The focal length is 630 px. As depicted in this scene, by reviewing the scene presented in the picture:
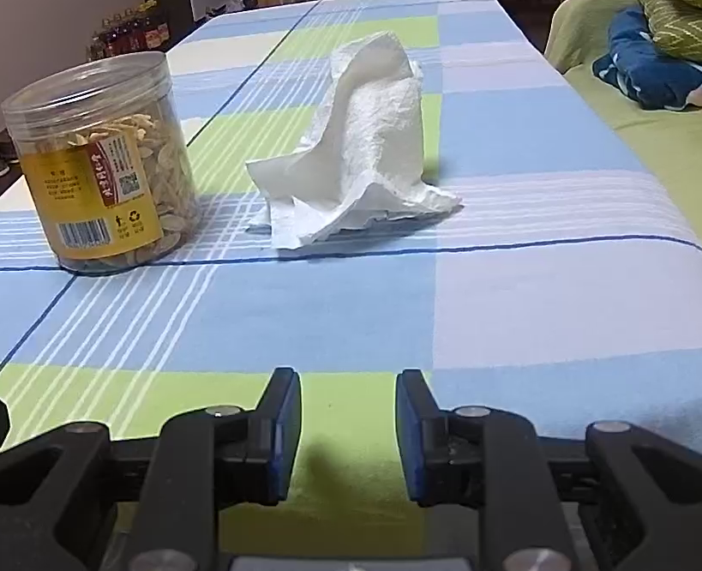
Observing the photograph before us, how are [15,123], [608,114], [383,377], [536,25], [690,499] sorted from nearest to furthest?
[690,499] → [383,377] → [15,123] → [608,114] → [536,25]

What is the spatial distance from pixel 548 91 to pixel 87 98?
33.0cm

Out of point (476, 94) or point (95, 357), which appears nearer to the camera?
point (95, 357)

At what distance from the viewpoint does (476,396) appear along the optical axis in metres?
0.206

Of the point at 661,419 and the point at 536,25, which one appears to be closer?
the point at 661,419

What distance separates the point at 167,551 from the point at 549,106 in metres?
0.419

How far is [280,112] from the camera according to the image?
0.491m

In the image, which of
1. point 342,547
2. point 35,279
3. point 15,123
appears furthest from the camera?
point 35,279

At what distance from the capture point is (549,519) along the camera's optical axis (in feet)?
0.231

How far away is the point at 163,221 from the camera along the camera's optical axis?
12.04 inches

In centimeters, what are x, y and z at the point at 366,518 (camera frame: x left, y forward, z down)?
(-0.5, 18.5, 7.0)

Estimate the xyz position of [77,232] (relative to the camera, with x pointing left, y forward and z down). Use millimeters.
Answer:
(131, 289, -24)

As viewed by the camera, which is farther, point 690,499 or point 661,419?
point 661,419

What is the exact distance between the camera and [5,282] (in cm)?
31.2

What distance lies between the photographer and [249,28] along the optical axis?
2.648 feet

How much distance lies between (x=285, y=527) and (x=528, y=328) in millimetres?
111

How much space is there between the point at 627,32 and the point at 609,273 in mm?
1157

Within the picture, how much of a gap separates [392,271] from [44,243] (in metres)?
0.209

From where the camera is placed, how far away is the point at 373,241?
29.7 cm

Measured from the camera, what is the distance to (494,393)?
0.206 metres

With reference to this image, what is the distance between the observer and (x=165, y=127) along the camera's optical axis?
296 mm

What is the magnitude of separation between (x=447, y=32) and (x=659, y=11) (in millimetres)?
684

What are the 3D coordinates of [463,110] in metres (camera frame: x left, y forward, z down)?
(-0.079, 0.433, -0.121)
